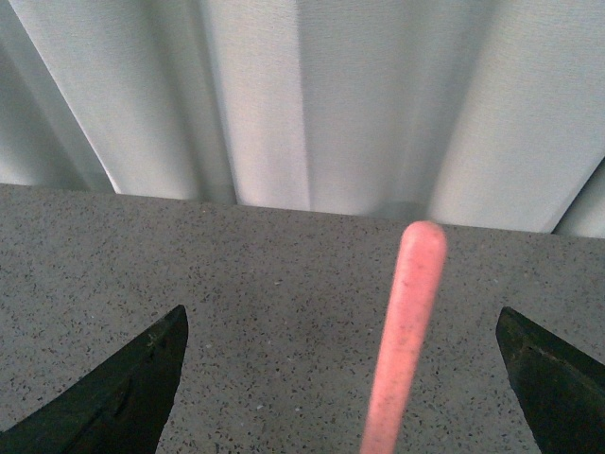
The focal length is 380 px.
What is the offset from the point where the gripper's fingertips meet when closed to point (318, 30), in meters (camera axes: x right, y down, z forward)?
(0.001, -0.143, 0.124)

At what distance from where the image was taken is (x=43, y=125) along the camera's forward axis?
15.37 inches

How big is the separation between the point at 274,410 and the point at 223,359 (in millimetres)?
50

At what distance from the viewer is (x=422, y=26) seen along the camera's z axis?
25.3 cm

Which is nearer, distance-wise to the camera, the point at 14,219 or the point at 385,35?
the point at 385,35

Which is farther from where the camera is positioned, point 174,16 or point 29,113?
point 29,113

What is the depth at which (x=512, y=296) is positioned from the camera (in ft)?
0.97

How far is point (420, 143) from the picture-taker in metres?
0.33

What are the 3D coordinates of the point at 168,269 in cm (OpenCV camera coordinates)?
(-11.3, 3.1, 31.6)

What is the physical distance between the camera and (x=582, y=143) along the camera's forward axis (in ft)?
0.87

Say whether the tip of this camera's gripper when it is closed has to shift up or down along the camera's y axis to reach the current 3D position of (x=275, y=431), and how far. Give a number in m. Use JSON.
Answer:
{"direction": "down", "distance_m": 0.103}

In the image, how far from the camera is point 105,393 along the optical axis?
0.07m

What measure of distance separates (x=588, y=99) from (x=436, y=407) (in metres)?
0.22

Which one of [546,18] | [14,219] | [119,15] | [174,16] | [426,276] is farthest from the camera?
[14,219]

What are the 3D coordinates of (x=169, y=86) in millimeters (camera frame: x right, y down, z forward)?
(-109, -118, 304)

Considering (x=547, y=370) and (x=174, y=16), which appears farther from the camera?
(x=174, y=16)

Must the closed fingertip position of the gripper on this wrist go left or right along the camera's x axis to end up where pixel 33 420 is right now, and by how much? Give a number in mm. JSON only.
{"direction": "left", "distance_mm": 52}

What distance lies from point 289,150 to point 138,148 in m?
0.14

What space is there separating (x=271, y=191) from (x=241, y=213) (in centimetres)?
3.5

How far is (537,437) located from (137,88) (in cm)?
31.3

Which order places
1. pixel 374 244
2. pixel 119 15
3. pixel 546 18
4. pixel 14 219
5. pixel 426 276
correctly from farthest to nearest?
pixel 14 219 > pixel 374 244 > pixel 119 15 > pixel 546 18 > pixel 426 276

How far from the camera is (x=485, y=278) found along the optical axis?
12.08 inches

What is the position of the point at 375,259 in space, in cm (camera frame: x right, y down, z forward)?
(6.2, 2.4, 32.1)

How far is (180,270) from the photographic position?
1.033ft

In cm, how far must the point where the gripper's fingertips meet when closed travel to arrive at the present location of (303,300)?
19.8

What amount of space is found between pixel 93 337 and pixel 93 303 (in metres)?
0.03

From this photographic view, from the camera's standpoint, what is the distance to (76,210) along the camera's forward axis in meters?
0.36
